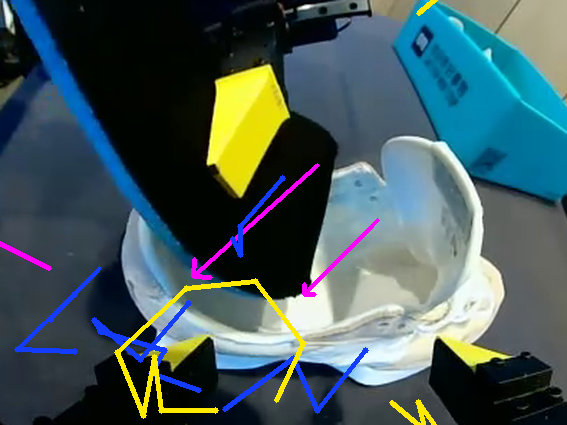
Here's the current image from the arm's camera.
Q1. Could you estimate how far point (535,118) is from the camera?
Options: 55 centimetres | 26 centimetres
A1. 26 centimetres

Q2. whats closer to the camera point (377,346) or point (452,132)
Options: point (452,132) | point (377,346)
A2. point (377,346)

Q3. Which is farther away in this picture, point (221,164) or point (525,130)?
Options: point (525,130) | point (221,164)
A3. point (525,130)

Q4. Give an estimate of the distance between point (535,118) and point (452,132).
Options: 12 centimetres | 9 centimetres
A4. 12 centimetres

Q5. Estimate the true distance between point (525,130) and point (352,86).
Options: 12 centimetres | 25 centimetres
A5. 25 centimetres

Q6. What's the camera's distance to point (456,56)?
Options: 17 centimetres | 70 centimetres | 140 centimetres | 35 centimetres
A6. 35 centimetres

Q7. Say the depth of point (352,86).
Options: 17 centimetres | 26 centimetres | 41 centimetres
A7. 41 centimetres

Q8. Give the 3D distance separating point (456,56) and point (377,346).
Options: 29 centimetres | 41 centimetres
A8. 41 centimetres

